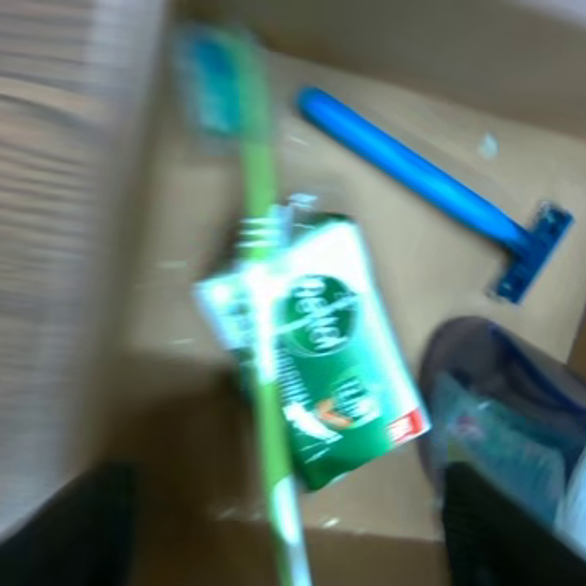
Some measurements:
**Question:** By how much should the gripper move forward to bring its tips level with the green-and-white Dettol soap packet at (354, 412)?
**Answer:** 7.6 cm more.

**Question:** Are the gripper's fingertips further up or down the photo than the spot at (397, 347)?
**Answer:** In the photo, the gripper's fingertips appear further down.

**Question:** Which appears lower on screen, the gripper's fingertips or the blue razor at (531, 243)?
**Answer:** In the picture, the gripper's fingertips appear lower than the blue razor at (531, 243).

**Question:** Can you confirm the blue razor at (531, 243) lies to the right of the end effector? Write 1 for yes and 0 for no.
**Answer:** 1

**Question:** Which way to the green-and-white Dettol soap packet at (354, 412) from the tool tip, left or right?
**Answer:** Right, I think.

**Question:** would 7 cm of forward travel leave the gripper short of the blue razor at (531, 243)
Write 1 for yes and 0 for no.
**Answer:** 1

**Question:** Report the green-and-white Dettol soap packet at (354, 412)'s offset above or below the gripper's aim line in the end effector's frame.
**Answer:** It's 4.5 cm down in the gripper's frame.

